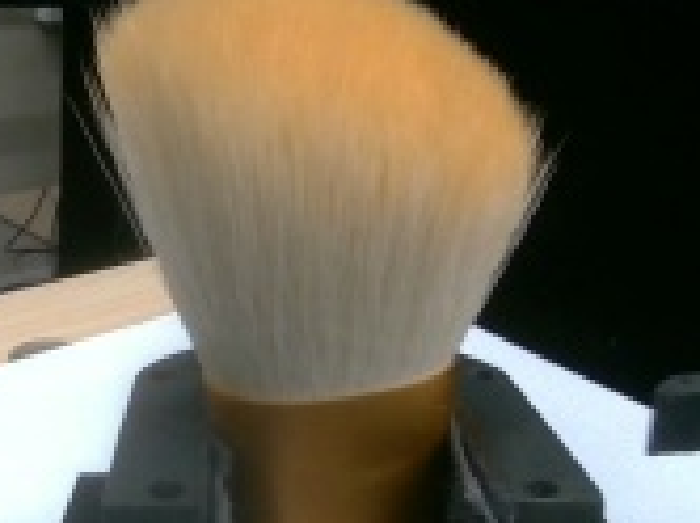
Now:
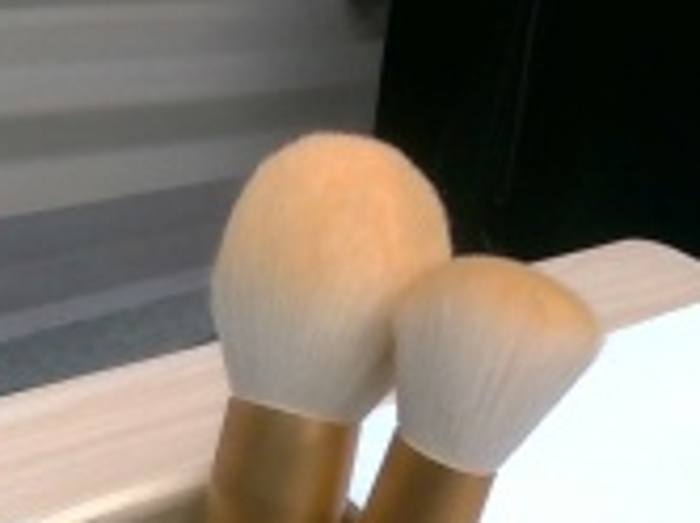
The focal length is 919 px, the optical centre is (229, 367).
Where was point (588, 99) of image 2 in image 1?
hidden
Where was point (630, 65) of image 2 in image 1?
hidden
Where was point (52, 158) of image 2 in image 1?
out of view
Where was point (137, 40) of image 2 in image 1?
out of view
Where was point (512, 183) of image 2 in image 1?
hidden
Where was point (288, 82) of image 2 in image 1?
out of view
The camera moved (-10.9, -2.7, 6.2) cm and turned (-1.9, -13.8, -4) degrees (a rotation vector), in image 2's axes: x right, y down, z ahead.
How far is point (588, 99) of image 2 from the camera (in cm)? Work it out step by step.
Same point in image 1: hidden, so can't triangulate
Depth by eye ≈ 133.6 cm
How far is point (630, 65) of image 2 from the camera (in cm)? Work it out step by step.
Same point in image 1: hidden, so can't triangulate
Depth by eye ≈ 127.0 cm
